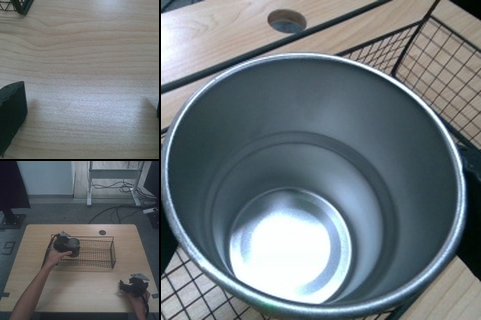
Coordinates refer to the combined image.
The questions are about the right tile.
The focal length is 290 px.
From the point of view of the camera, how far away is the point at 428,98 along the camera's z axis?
331 mm

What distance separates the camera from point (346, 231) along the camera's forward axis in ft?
0.410

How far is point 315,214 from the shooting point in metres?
0.130

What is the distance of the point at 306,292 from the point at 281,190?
44mm

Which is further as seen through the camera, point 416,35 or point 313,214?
point 416,35

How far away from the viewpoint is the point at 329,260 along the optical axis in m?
0.119

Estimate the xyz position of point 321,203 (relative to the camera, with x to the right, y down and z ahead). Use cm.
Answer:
(0.0, 1.9, 13.1)

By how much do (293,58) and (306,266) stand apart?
7.9 centimetres

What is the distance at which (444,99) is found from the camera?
332 millimetres

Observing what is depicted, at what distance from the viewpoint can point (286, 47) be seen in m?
0.334

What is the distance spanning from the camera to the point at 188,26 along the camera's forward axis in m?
0.320

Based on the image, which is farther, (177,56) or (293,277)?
(177,56)

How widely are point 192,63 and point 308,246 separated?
25.4 cm

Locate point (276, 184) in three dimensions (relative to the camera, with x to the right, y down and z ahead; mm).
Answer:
(-20, 11, 128)

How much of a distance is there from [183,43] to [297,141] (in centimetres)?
26.5

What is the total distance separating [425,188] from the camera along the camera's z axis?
0.093m

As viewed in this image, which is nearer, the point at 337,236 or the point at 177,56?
the point at 337,236
